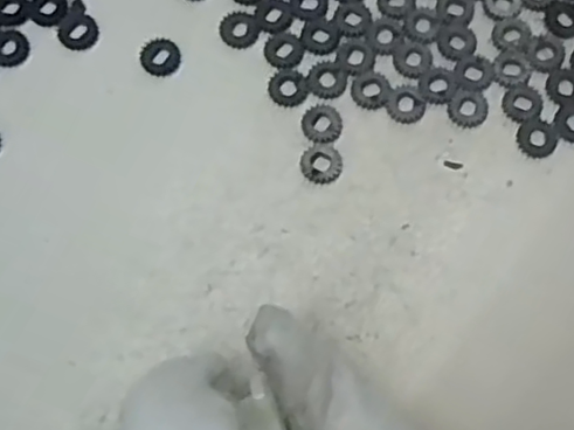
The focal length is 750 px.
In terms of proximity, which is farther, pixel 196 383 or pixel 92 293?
pixel 92 293

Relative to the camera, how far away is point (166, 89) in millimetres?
208

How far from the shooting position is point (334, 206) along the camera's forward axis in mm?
195

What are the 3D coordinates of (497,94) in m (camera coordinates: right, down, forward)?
(0.056, -0.032, 0.197)

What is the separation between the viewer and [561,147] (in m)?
0.192

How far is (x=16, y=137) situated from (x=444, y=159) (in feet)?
0.371

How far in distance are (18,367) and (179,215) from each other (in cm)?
5.3

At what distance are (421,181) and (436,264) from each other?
0.074ft

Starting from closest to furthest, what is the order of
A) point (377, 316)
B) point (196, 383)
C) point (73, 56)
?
point (196, 383) → point (377, 316) → point (73, 56)

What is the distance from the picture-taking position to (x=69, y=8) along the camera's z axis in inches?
8.48

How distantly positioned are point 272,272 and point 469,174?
0.057 meters

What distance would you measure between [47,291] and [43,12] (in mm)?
77

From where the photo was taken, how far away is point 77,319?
19.5cm

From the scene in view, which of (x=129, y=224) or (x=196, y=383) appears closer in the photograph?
(x=196, y=383)

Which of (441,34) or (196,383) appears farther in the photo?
(441,34)

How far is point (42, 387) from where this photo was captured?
190 millimetres

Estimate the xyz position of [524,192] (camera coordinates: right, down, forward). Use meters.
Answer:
(0.062, -0.006, 0.190)

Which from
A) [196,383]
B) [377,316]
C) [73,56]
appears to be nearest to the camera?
[196,383]

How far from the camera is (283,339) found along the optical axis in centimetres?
15.8

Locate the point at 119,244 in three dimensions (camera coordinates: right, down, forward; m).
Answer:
(-0.042, 0.008, 0.199)

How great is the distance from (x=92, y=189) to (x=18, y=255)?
0.082 feet

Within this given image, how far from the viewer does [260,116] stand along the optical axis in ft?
0.668

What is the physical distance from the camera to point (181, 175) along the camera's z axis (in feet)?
0.661
